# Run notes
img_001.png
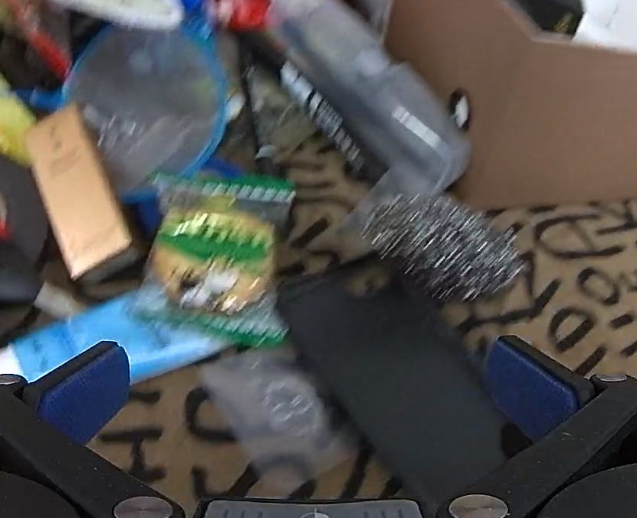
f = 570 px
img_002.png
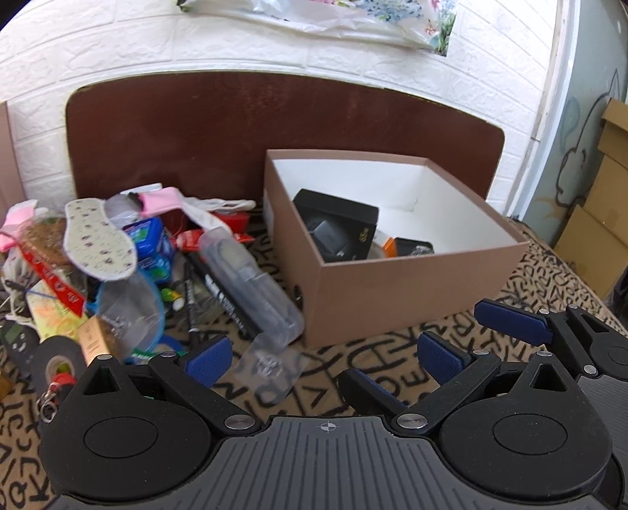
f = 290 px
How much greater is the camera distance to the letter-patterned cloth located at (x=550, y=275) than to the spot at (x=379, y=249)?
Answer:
Approximately 120 mm.
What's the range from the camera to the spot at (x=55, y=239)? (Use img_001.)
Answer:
Approximately 257 mm.
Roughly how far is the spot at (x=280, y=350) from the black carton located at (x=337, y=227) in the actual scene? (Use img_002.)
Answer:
Approximately 152 mm.
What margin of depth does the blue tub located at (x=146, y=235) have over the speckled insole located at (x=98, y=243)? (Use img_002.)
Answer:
Approximately 37 mm.
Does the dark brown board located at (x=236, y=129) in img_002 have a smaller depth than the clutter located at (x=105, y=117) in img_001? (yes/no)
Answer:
No.
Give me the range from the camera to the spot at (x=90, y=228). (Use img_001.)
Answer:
Approximately 238 mm.
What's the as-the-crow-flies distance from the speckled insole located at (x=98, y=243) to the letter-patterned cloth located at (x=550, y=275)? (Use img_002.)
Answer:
Approximately 778 mm.
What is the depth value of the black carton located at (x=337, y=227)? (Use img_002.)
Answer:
Approximately 337 mm.
